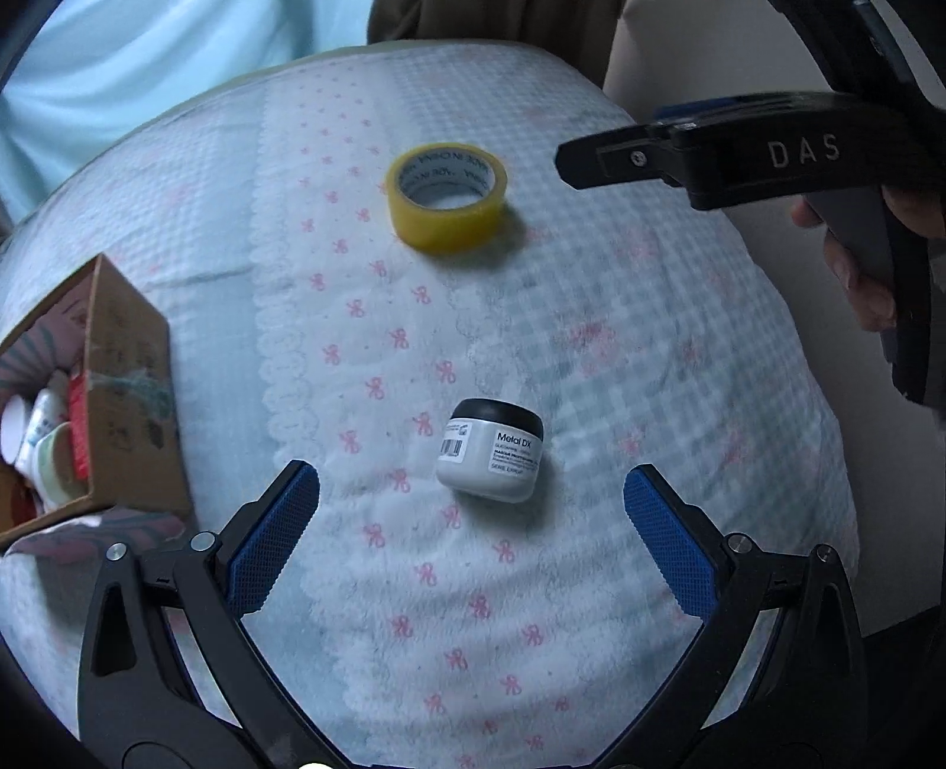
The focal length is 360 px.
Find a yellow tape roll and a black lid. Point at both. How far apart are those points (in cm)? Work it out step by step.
Yellow tape roll: at (435, 183), depth ≈ 28.4 cm
Black lid: at (510, 414), depth ≈ 17.9 cm
Offset across the image ≈ 18.7 cm
Depth offset = 28.4 − 17.9 = 10.5 cm
Distance = √(offset across the image² + depth offset²) = √(18.7² + 10.5²) = 21.4 cm
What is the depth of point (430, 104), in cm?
34.2
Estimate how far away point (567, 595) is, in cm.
17.8
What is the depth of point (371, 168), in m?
0.292
